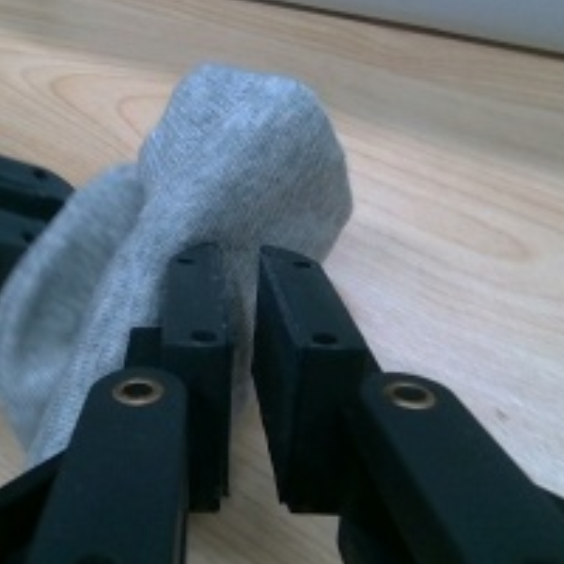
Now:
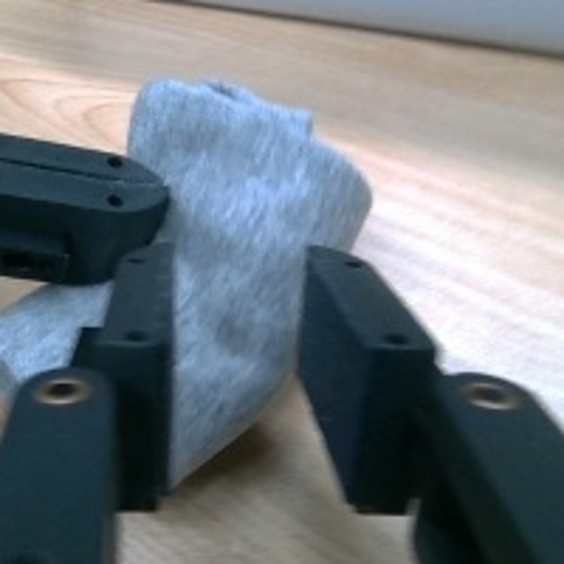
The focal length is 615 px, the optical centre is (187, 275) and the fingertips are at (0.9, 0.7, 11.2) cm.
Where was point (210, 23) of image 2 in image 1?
[173, 1]
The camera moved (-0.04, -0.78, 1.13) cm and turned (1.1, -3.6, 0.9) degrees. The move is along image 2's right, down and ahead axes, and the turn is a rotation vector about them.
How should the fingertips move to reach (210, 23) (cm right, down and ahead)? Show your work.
Match in image 1: (173, 1)
Lens distortion: small
With the camera's turn undone = (173, 1) rotated by (-1.1, 3.6, -0.9) degrees = (207, 15)
Disparity in y = 15 - 23 = -8 px, too small to triangulate
Estimated depth ~ 21.4 cm
Right of the camera = (x - centre x) * depth / focal length = (210 - 187) * 21.4 / 615 = 0.8 cm
Down from the camera = (y - centre y) * depth / focal length = (23 - 275) * 21.4 / 615 = -8.8 cm
From the fingertips = (right, down, depth) - fingertips = (0.8, -8.8, 21.4) - (0.9, 0.7, 11.2) = (-0.1, -9.5, 10.2) cm
Would the fingertips close on that exact spot? no
